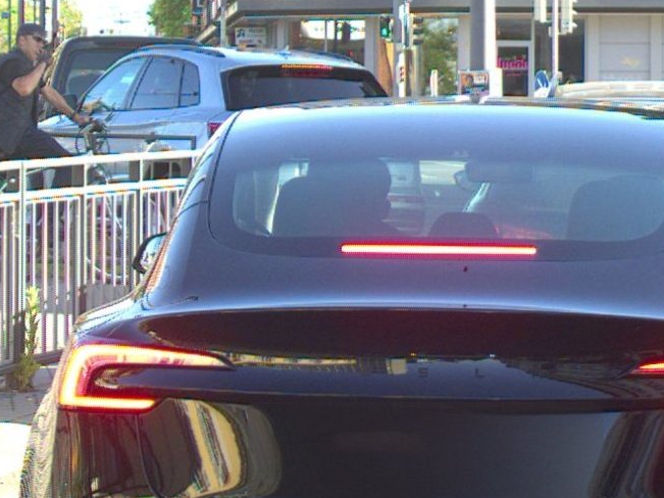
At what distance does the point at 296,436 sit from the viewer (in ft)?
22.6

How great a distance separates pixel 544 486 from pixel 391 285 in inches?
19.4

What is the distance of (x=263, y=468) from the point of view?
22.7ft

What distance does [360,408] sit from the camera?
687cm

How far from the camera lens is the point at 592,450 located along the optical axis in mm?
6903

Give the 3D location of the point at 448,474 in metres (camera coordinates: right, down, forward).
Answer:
(0.23, 0.44, 6.86)

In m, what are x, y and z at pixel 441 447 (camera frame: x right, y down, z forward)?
(0.21, 0.39, 6.87)

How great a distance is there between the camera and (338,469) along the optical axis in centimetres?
692

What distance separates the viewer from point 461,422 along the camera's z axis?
687 cm

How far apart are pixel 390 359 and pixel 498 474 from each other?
1.09ft

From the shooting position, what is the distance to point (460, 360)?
6846 millimetres

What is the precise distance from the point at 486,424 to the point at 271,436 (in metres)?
0.42

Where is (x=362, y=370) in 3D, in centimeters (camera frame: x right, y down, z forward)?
(6, 24, 687)

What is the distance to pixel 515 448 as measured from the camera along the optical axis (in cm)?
687

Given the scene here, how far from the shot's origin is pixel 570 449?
270 inches
